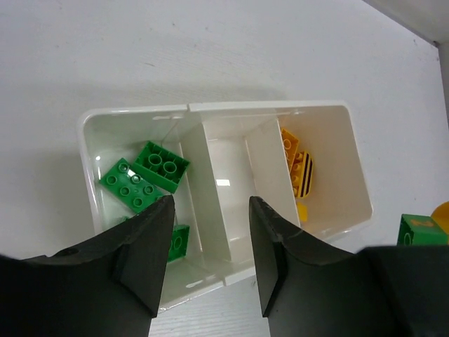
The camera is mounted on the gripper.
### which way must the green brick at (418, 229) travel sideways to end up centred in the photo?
left

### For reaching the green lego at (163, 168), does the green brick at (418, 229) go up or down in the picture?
up

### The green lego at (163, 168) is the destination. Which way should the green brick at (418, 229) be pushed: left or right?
left

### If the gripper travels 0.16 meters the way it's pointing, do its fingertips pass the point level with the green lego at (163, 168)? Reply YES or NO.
YES.

